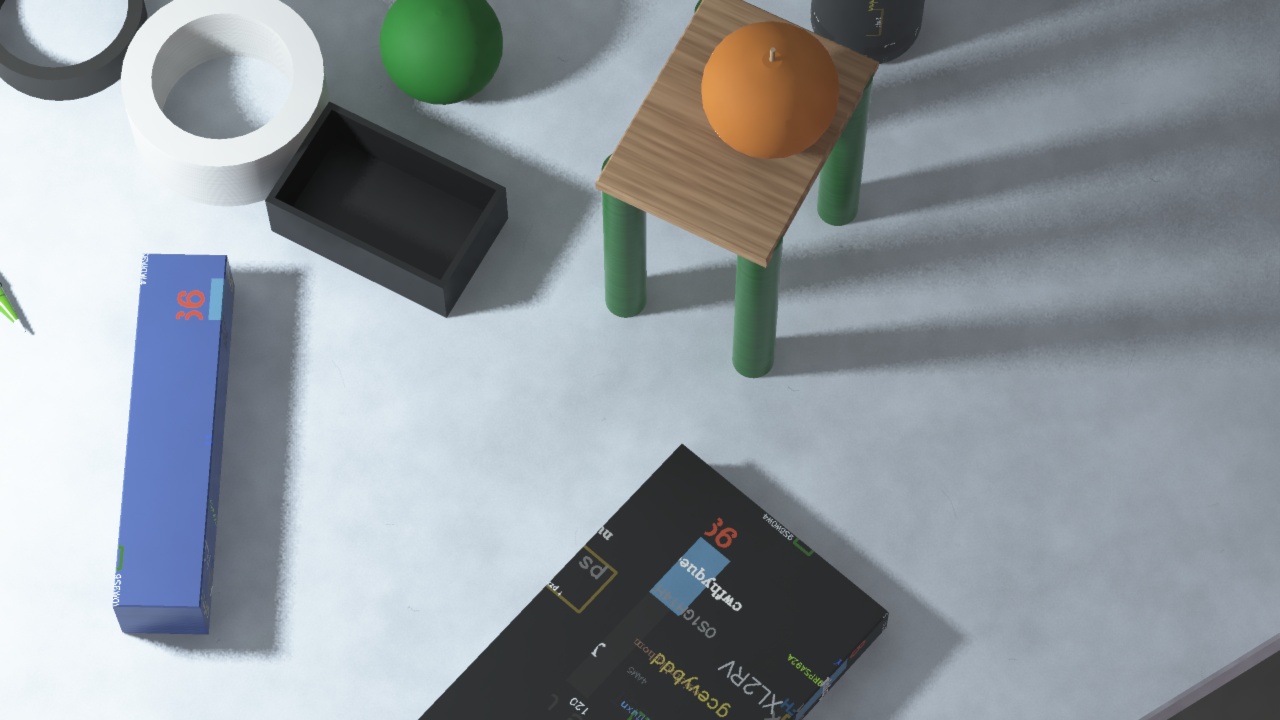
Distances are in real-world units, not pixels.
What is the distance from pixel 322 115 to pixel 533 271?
14.0 centimetres

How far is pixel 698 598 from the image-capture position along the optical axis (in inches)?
75.21

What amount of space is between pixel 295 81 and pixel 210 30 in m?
0.065

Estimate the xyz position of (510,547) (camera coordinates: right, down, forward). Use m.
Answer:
(-0.067, 0.097, 1.946)

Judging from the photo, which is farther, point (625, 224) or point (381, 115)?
point (381, 115)

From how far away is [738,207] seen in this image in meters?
1.855

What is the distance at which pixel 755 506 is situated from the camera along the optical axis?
1931 millimetres

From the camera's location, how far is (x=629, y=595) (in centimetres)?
191.1

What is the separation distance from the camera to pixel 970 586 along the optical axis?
76.25 inches

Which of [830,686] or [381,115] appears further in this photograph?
[381,115]

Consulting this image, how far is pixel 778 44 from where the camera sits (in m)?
1.822

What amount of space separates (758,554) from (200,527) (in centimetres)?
28.4

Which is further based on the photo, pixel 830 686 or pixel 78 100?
pixel 78 100

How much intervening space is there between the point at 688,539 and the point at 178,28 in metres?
0.394

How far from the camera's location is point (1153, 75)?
205.7 centimetres

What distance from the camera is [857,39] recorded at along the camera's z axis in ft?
6.653

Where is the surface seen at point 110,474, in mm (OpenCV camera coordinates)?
(-277, 60, 1963)
